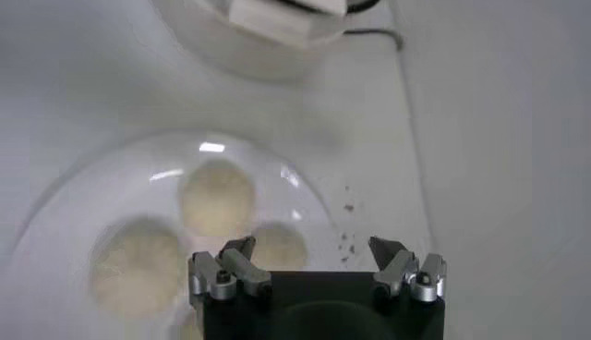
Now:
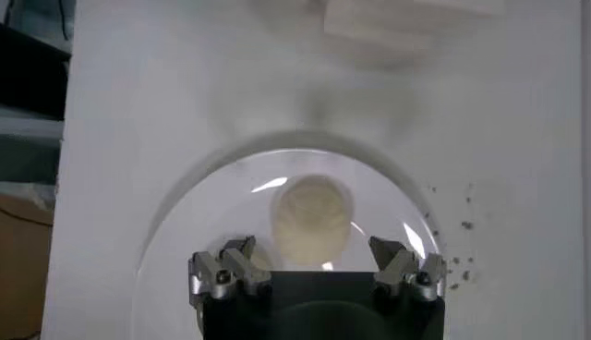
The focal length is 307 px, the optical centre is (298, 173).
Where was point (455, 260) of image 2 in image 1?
[343, 236]
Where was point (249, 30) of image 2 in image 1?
[157, 36]
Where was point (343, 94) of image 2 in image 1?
[242, 97]
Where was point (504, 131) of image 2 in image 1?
[368, 136]
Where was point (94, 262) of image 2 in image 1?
out of view
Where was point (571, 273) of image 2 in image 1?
[425, 243]
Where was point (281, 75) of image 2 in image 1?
[186, 76]
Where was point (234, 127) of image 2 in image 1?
[139, 115]
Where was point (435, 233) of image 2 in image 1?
[327, 213]
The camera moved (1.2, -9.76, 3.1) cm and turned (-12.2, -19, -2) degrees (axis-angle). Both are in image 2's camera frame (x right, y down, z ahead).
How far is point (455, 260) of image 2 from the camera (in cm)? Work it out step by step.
Match in image 1: (343, 236)
Lens distortion: small
Corrected for the turn = (343, 236) rotated by (12.2, 19, 2) degrees = (453, 176)
Disparity in y = 176 - 260 = -84 px
Pixels from centre = 176 - 173 = 3 px
Depth = (focal length * move down - pixels from centre * move ahead) / disparity = (307 * (-9.76) - 3 * 3.1) / (-84) = (-2996.32 - 9.3) / (-84) = -3005.62 / (-84) = 35.8 cm
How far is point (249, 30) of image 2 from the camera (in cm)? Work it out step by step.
Match in image 1: (157, 36)
Lens distortion: small
Corrected for the turn = (157, 36) rotated by (12.2, 19, 2) degrees = (264, -38)
Disparity in y = -38 - 30 = -68 px
Pixels from centre = -38 - 173 = -211 px
Depth = (focal length * move down - pixels from centre * move ahead) / disparity = (307 * (-9.76) - (-211) * 3.1) / (-68) = (-2996.32 - (-654.1)) / (-68) = -2342.22 / (-68) = 34.4 cm
